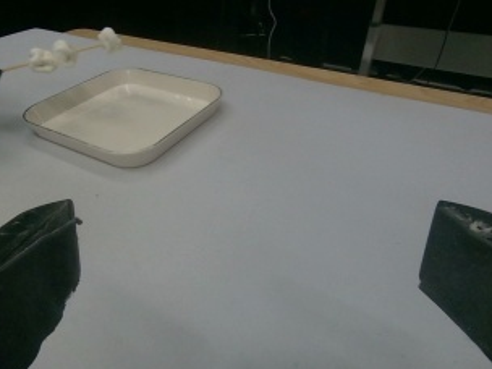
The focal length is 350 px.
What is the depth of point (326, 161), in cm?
28.4
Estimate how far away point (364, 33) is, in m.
1.56
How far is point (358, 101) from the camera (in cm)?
36.9
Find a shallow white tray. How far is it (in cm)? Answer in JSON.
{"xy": [123, 115], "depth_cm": 35.1}
